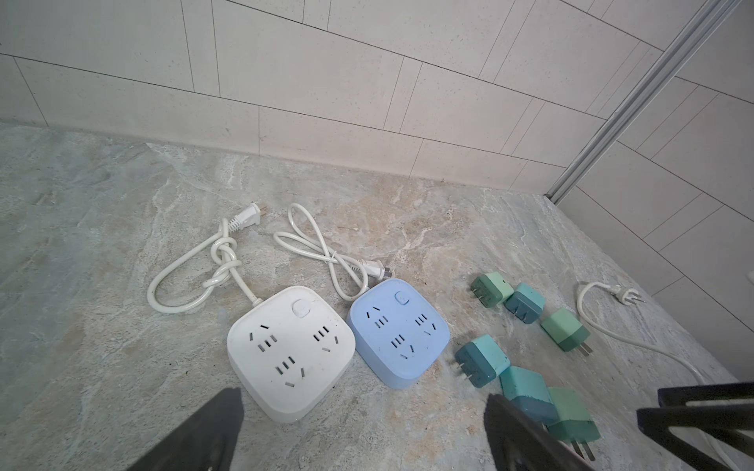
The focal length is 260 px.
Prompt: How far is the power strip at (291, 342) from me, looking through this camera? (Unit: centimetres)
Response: Depth: 24.1cm.

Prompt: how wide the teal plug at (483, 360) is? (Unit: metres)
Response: 0.049m, roughly.

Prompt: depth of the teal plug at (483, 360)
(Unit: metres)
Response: The teal plug at (483, 360) sits about 0.288m away.

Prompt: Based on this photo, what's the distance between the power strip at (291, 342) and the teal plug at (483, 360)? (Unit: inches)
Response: About 8.1in, straight-line.

